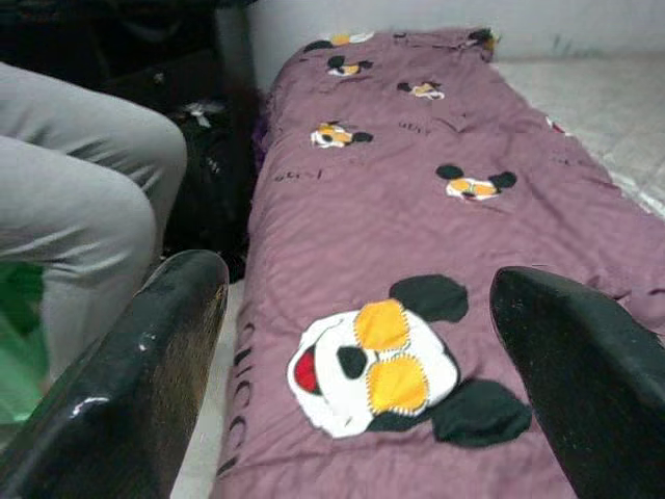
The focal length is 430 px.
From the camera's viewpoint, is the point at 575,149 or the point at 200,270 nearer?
the point at 200,270

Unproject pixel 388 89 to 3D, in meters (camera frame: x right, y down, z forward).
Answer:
(0.142, -0.417, 1.119)

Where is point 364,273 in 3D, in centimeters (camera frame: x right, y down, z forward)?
(4.2, 3.7, 60.4)

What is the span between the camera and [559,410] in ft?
0.249

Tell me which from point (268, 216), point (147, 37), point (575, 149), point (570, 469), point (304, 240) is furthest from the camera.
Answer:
point (147, 37)

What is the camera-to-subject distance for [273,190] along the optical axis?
0.824 meters

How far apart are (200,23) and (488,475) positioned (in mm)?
1046

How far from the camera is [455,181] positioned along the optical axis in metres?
0.787

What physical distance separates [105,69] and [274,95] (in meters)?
0.440

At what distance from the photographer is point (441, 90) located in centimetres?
112.1

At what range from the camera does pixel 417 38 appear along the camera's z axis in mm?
1319

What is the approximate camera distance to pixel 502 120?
97.0 centimetres

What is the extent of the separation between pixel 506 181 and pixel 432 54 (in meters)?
0.683

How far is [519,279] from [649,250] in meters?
0.648

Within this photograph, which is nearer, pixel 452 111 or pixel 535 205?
pixel 535 205

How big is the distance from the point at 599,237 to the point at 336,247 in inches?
15.41

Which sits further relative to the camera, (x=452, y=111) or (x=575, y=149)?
(x=452, y=111)

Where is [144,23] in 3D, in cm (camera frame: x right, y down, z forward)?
(-43.7, -51.8, 97.8)

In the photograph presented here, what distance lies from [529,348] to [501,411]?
1.251 feet

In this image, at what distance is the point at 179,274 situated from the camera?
8.2cm

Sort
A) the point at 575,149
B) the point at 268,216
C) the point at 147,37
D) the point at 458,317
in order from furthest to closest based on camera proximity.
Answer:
the point at 147,37, the point at 575,149, the point at 268,216, the point at 458,317

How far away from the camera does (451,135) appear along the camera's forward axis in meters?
0.921

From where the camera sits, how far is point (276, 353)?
50.6 cm
